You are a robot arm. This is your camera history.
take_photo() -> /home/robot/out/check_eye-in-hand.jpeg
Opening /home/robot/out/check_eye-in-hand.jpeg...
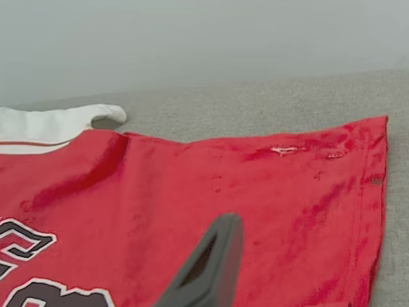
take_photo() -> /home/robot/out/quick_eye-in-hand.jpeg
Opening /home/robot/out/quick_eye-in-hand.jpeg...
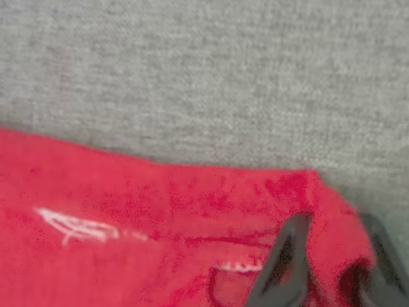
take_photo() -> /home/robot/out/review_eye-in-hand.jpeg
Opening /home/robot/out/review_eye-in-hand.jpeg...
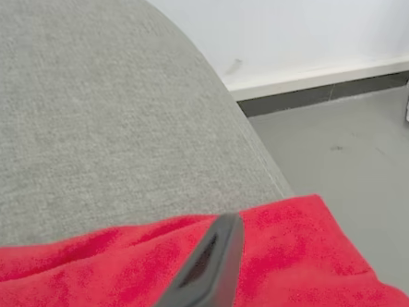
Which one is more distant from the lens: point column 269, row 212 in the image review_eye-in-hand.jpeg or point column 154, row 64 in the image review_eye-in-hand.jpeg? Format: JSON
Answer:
{"estimate": "point column 154, row 64 in the image review_eye-in-hand.jpeg"}
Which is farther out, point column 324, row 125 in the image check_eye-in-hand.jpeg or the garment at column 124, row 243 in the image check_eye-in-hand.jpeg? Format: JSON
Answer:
{"estimate": "point column 324, row 125 in the image check_eye-in-hand.jpeg"}
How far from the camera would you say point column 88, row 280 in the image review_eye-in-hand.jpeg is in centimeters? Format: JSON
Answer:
{"estimate_cm": 17.1}
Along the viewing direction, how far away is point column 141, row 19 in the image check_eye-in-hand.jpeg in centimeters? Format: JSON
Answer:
{"estimate_cm": 68.6}
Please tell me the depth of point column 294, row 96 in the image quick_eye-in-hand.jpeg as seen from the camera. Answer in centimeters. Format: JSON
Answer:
{"estimate_cm": 9.7}
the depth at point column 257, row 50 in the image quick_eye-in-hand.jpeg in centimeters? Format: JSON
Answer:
{"estimate_cm": 10.2}
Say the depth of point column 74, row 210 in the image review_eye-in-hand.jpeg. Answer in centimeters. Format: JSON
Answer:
{"estimate_cm": 21.1}
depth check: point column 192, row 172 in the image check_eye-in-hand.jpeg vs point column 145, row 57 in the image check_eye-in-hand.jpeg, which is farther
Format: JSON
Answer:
{"estimate": "point column 145, row 57 in the image check_eye-in-hand.jpeg"}
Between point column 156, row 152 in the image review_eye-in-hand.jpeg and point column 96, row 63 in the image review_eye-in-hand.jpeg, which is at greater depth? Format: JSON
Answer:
{"estimate": "point column 96, row 63 in the image review_eye-in-hand.jpeg"}
